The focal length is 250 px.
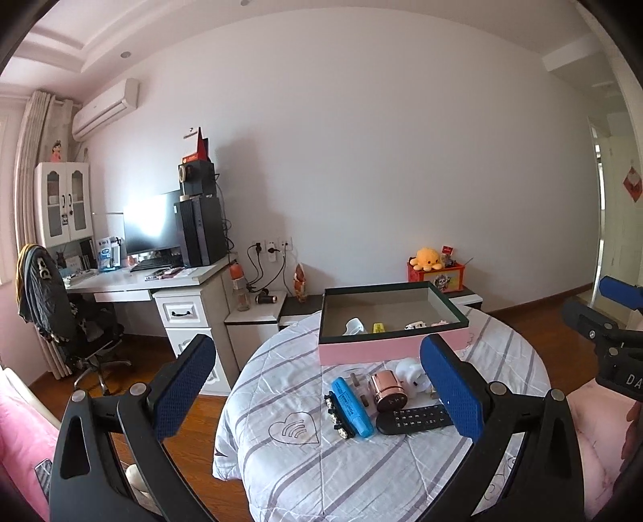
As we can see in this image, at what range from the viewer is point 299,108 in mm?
1339

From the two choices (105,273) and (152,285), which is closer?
(152,285)

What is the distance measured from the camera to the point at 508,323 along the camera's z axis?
1507 millimetres

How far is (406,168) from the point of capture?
4.614 ft

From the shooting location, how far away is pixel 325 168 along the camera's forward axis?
56.13 inches

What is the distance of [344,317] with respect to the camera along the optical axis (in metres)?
0.583

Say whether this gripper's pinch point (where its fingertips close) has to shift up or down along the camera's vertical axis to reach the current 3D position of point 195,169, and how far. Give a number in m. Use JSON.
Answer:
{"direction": "up", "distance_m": 0.556}

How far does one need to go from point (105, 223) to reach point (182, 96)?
1238 mm

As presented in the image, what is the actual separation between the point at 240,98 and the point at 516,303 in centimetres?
268.0

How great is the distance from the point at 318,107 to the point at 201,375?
5.309 ft

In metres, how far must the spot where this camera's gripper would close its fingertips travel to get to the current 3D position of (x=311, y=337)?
0.405

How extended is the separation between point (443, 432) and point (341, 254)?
1345 mm

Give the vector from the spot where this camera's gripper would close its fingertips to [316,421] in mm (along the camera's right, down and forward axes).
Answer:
(2, 177, 156)

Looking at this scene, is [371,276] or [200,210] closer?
[200,210]

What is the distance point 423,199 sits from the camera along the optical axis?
144.8 cm

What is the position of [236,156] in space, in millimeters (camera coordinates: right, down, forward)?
(-507, -689, 1417)

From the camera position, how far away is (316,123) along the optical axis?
135.9 centimetres

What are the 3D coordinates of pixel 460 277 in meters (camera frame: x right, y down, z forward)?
(0.896, 0.080, 1.342)

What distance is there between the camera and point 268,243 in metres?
1.541

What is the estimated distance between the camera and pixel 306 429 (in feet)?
0.898

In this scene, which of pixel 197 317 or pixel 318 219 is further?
pixel 318 219

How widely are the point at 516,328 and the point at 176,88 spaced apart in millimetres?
3202

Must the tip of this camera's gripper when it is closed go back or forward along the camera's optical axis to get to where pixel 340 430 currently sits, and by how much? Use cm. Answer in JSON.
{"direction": "forward", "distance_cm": 12.9}

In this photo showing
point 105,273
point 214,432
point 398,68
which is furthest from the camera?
point 105,273

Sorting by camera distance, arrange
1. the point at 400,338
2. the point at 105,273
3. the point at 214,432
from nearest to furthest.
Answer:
the point at 400,338
the point at 214,432
the point at 105,273

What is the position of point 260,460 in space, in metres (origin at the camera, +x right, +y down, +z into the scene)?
(-0.067, 0.241, 0.227)

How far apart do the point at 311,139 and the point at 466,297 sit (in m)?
1.338
